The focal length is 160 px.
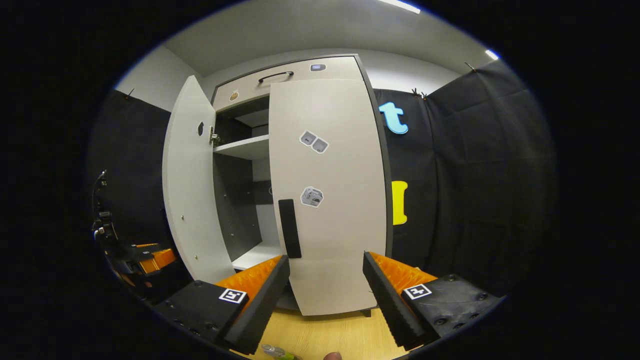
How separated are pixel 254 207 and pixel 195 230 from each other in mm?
391

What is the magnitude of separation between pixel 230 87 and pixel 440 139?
122.8cm

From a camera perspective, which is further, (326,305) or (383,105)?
(383,105)

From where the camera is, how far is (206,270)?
0.287 metres

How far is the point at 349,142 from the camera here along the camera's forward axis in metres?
0.345

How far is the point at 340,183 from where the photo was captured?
34.6 cm

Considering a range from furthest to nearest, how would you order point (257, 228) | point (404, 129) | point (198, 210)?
1. point (404, 129)
2. point (257, 228)
3. point (198, 210)

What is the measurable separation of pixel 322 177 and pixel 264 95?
0.330 metres

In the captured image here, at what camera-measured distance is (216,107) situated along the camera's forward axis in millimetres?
395

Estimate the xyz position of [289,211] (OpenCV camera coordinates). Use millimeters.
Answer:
(-67, 68, 335)

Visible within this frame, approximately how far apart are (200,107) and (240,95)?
5.33 inches

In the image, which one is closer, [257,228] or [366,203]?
[366,203]

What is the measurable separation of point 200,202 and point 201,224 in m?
0.068

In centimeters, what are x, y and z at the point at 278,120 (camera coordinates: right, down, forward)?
(-10.3, -17.4, 34.9)

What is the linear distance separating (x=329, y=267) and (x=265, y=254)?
0.315 meters

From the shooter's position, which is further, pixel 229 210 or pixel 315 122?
pixel 229 210

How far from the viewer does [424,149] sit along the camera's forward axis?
0.923m

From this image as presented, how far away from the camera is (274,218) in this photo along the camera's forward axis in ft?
2.327

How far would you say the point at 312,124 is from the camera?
1.144ft

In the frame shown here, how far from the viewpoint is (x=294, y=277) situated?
355 millimetres

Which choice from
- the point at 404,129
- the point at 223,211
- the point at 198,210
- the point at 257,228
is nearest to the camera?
the point at 198,210

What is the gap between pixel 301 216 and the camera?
35.0 centimetres

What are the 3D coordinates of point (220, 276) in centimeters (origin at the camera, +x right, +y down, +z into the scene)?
(-30.3, 31.8, 33.6)
